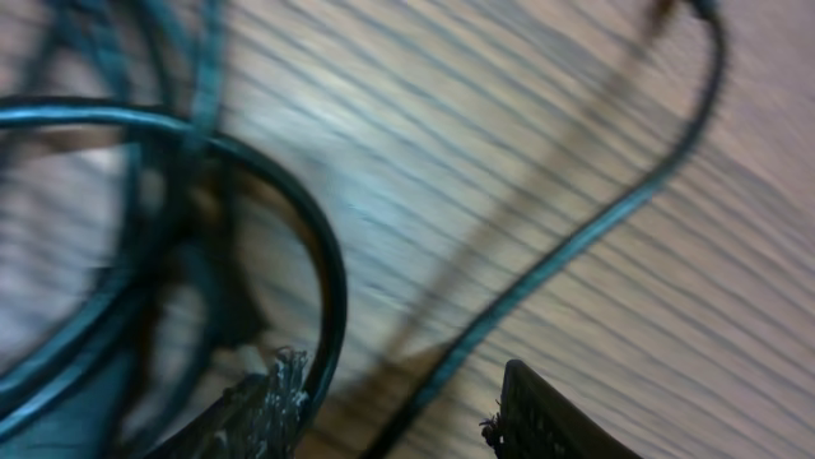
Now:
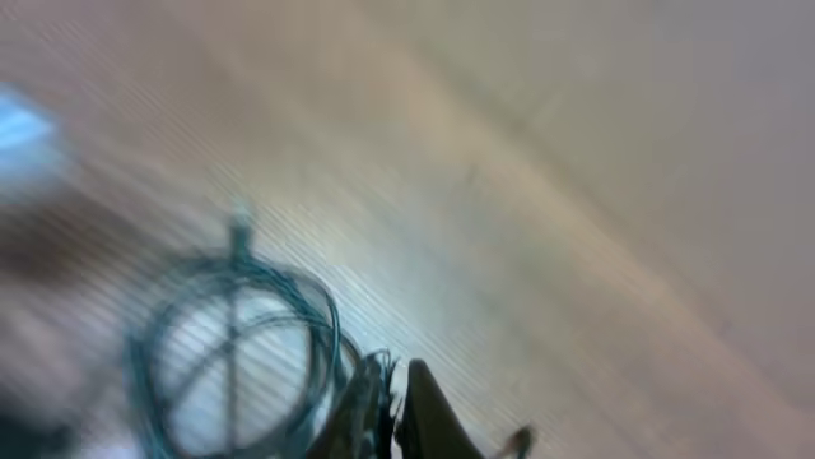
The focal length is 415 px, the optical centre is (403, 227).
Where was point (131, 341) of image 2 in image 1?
out of view
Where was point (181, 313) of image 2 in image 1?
out of view
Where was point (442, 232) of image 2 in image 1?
out of view
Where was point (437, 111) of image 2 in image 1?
out of view
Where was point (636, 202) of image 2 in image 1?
out of view
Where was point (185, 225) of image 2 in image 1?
out of view
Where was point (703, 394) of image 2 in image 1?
out of view
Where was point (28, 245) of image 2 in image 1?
out of view
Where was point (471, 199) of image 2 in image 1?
out of view
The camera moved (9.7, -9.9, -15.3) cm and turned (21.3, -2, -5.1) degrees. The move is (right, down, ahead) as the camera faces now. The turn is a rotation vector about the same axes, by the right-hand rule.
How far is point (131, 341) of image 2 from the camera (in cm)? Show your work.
In image 1: out of view, so can't triangulate
Depth ~ 25.7 cm
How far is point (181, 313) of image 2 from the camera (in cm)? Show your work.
In image 1: out of view, so can't triangulate
Depth ~ 27.1 cm
